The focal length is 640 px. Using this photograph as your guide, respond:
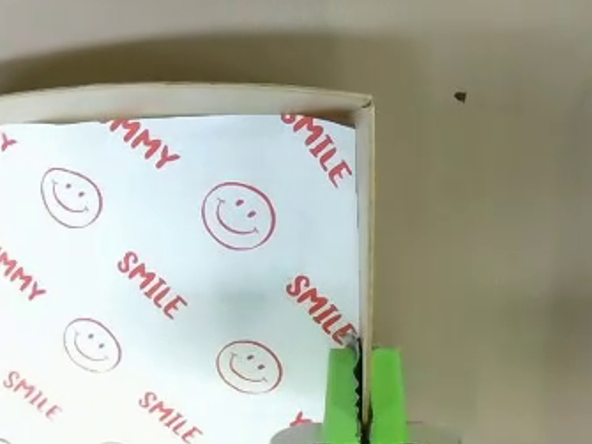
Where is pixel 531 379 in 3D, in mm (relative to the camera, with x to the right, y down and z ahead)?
(62, 42, 159)

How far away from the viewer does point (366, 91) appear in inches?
5.39

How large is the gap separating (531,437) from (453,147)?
0.09 metres

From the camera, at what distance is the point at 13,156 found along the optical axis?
0.15 metres

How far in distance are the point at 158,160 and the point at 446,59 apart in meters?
0.07

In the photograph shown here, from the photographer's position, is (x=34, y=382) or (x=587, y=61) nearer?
(x=587, y=61)

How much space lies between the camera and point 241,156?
146 mm

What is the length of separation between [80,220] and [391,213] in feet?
0.25

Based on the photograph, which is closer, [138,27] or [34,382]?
[138,27]

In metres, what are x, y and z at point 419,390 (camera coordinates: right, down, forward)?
(0.032, 0.045, 0.165)

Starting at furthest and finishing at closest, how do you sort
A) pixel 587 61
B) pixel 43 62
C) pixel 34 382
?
pixel 34 382, pixel 43 62, pixel 587 61

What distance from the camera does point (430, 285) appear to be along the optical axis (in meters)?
0.15

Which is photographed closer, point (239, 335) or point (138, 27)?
point (138, 27)

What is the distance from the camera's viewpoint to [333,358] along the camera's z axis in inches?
5.74

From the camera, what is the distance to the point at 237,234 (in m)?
0.15

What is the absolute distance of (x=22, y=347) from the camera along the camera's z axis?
172 mm

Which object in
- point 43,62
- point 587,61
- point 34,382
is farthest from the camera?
point 34,382

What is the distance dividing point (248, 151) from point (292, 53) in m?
0.02

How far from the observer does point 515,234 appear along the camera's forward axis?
0.473ft

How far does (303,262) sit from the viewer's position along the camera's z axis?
0.507ft

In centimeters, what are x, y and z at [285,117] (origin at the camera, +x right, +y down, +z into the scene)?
(-0.2, -2.3, 14.0)

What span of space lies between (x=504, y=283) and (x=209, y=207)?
0.07 meters
